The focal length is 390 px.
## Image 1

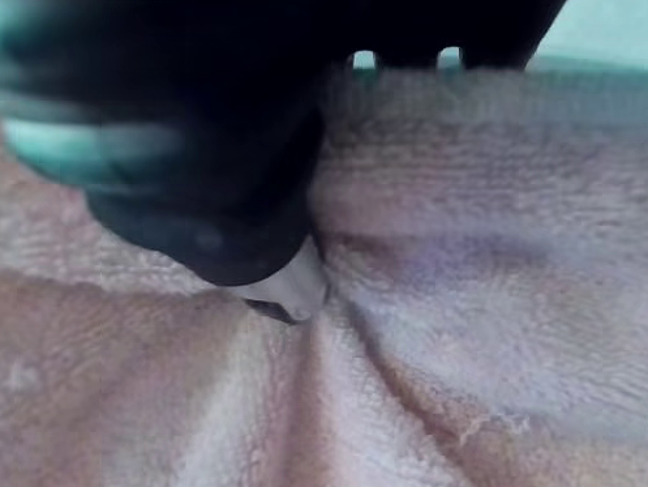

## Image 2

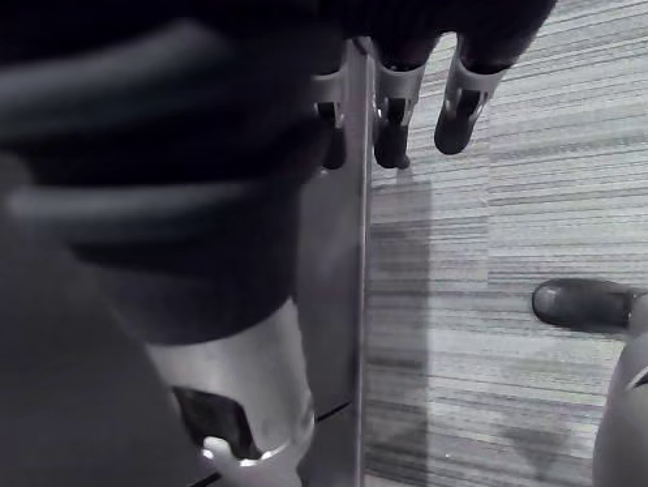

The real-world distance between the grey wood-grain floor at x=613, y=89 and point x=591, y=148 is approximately 3.2 inches.
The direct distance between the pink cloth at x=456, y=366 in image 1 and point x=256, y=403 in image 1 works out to 1.9 inches.
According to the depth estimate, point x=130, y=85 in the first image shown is 1.8 inches from the camera.
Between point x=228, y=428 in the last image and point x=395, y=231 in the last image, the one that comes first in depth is point x=228, y=428 in the last image.
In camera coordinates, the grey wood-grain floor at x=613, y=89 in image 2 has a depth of 19.9 inches.
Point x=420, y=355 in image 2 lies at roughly 23.3 inches from the camera.
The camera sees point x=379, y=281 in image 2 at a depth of 25.3 inches.
